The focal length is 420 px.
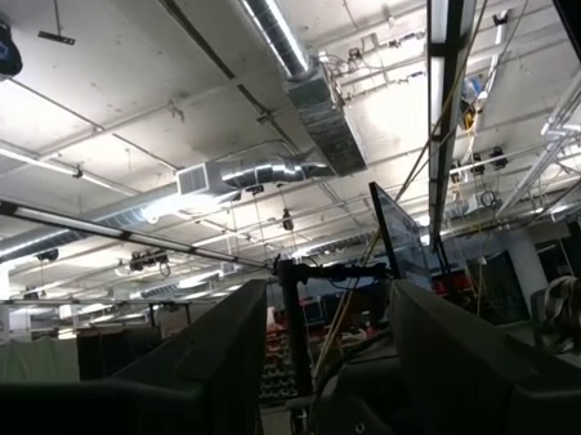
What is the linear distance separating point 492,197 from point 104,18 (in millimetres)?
4569

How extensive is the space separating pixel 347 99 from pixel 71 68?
194.4 cm

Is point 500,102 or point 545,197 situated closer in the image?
point 500,102

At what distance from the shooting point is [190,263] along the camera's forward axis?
5539mm

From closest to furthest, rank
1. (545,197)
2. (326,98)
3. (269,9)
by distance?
(269,9) → (326,98) → (545,197)

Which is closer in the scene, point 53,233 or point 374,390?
point 374,390

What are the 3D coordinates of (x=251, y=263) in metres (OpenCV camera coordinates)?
(-0.528, 0.627, 5.720)

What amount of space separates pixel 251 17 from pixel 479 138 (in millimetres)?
3132

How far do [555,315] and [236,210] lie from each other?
3.397 metres

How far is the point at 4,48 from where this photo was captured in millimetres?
2228

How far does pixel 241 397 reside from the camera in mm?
74

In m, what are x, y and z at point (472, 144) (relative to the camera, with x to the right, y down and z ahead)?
(1.916, -0.767, 4.395)

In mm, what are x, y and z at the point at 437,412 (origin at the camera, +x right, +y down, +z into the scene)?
(28, 37, 79)

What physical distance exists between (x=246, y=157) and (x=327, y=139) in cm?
80.4

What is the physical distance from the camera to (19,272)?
5.061 metres

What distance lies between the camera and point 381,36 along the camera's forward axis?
2844 mm

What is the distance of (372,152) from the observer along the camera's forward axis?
4191mm

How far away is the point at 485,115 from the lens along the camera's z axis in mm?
3991

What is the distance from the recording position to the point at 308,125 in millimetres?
3114

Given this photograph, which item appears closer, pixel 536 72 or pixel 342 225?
pixel 536 72

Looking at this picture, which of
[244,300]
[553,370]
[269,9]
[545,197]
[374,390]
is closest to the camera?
[553,370]

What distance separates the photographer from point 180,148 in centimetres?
369.3

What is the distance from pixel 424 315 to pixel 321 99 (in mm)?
2904
